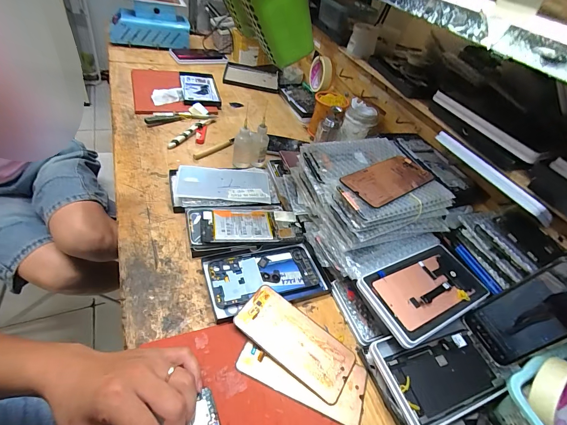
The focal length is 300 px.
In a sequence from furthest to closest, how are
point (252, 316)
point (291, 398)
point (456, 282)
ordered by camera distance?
1. point (456, 282)
2. point (252, 316)
3. point (291, 398)

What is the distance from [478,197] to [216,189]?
0.44 m

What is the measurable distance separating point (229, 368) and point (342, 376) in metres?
0.14

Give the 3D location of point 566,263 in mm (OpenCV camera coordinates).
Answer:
(333, 60, 350)

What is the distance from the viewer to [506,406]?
34.9 centimetres

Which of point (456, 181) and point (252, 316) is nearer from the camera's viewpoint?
point (252, 316)

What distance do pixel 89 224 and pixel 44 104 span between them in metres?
0.71

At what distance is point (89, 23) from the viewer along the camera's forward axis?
163.1cm

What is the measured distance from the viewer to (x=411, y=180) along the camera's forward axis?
1.459 feet

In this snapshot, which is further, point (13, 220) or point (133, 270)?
point (13, 220)

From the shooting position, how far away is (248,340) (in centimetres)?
36.8

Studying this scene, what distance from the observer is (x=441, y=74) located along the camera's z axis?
555mm

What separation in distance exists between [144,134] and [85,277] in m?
0.32

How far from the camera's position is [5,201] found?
2.059 feet

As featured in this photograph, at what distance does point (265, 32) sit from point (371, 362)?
0.43 meters

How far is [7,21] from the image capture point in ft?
2.72

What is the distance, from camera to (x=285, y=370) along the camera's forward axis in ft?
1.16

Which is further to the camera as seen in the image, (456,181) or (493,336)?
(456,181)

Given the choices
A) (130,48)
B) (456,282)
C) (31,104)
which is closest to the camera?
(456,282)

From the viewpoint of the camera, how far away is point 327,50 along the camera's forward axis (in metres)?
0.82

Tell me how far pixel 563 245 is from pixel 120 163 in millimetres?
713

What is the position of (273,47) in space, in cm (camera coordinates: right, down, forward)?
(-1.3, -21.0, 37.7)

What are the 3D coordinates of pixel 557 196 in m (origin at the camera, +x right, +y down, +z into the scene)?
(0.323, -0.019, 0.350)
